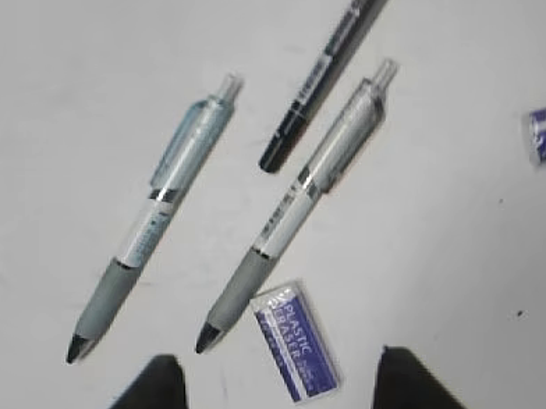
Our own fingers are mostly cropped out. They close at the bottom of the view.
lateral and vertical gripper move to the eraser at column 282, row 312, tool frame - 3 mm right, 60 mm down
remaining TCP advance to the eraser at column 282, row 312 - 144 mm
